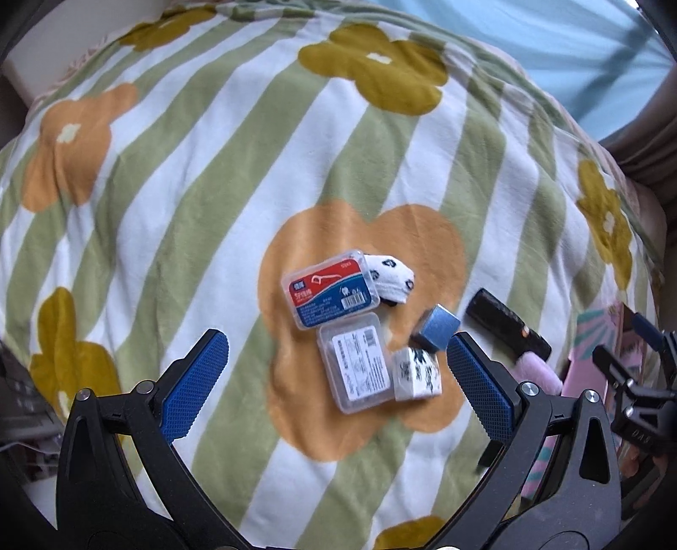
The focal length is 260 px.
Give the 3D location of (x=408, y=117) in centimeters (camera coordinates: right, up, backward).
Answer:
(9.4, 19.6, -30.4)

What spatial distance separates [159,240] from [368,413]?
28.4 centimetres

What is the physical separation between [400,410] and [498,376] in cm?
18.7

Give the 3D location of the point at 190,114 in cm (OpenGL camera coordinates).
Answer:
(-20.9, 21.0, -28.1)

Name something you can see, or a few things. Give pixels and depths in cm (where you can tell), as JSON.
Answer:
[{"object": "tissue pack", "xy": [417, 372], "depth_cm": 20.6}, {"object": "red-and-blue floss box", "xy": [329, 288], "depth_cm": 21.3}, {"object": "white patterned sock", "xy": [390, 277], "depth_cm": 23.4}, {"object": "clear case", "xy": [356, 363]}, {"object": "blue cube", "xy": [436, 327], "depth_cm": 23.4}]

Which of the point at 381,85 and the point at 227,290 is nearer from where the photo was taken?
the point at 227,290

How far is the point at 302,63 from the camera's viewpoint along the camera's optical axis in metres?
0.32

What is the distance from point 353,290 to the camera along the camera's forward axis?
21.2 centimetres

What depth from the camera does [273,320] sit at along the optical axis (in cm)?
23.5

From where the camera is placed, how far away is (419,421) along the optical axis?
0.23 meters

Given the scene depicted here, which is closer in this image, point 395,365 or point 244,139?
point 395,365

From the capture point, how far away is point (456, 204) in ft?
0.95

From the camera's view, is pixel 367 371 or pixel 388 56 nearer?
pixel 367 371

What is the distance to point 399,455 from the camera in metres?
0.21

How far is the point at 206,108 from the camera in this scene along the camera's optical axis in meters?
0.28

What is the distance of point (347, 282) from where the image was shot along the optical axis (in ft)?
0.69

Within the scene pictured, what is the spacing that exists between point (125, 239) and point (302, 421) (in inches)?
10.99

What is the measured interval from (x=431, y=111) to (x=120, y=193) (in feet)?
1.42
